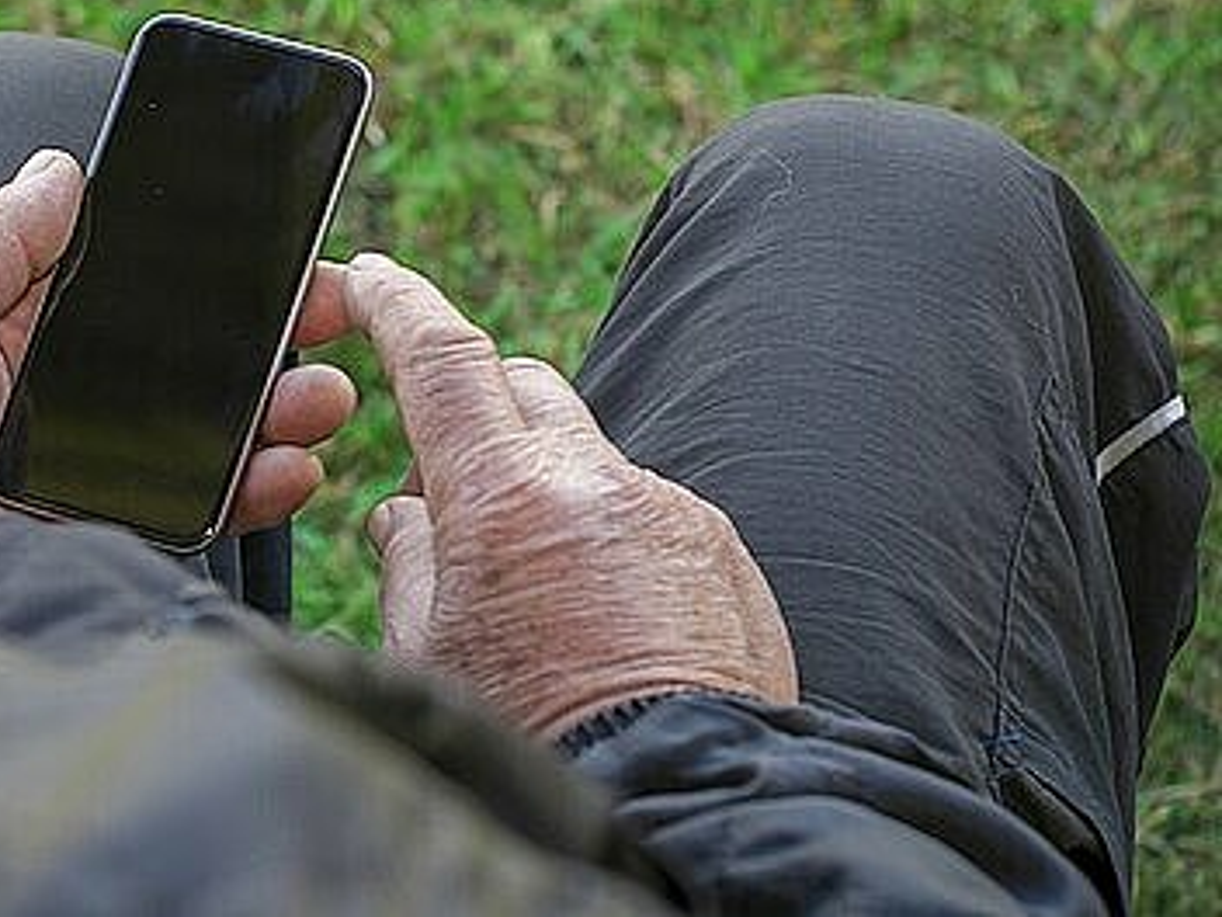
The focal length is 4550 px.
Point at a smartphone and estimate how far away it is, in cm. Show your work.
Location: (182, 279)
Opposite edges: (91, 515), (272, 36)
Size in pixels = √((272 - 91)² + (515 - 36)²) = 512 px
Actual size ≈ 13.0 cm
Depth = focal length · actual size / size in pixels = 4550 · 13.0 / 512 = 115.5 cm
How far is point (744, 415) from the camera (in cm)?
110.8
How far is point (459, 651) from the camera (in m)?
1.04
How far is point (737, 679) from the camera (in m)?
1.01
